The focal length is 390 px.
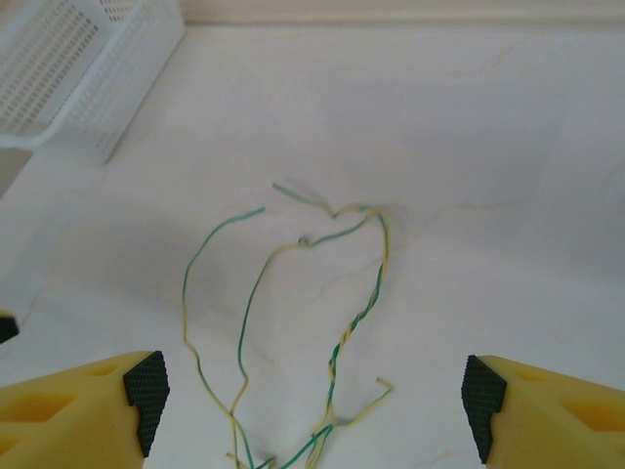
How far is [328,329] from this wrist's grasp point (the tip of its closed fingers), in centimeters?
26.2

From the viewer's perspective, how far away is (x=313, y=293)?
0.369 metres

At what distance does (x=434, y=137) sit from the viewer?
0.401 metres

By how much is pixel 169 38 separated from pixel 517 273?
0.574 meters

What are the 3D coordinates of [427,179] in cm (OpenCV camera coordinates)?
(11.6, -5.5, 38.3)

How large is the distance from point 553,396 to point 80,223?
0.564m

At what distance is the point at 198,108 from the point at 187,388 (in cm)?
36.6

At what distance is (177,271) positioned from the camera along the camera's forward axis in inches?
16.86

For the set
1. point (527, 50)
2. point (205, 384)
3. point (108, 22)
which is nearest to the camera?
point (205, 384)

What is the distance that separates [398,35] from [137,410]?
51.1 centimetres

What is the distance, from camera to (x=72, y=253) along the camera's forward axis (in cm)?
49.0

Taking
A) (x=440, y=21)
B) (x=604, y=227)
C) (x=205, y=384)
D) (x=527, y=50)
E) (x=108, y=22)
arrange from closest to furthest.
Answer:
(x=604, y=227) → (x=205, y=384) → (x=527, y=50) → (x=440, y=21) → (x=108, y=22)

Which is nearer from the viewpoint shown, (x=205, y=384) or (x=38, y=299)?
(x=205, y=384)

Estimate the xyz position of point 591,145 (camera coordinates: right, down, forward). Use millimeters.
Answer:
(257, -82, 347)

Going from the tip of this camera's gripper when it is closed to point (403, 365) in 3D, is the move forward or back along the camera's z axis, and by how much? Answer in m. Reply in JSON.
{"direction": "forward", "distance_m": 0.224}

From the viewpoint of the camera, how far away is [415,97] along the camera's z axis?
1.410 ft

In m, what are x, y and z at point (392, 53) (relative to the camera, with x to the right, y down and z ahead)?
(0.100, -0.222, 0.468)

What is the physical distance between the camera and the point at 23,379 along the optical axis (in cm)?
43.0

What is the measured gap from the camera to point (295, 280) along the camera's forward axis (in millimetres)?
381

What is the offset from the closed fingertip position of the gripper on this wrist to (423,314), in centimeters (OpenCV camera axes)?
(9.6, 3.5, 23.7)

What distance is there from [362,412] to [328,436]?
1.34 inches

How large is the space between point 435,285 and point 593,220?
0.142 metres

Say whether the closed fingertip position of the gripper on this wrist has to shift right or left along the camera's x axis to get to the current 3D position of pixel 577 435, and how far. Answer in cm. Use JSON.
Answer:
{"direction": "right", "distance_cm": 4.0}

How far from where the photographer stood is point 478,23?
17.65 inches

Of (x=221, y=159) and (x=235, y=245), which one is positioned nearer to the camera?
(x=235, y=245)

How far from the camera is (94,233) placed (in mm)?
494

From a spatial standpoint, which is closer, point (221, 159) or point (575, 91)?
point (575, 91)
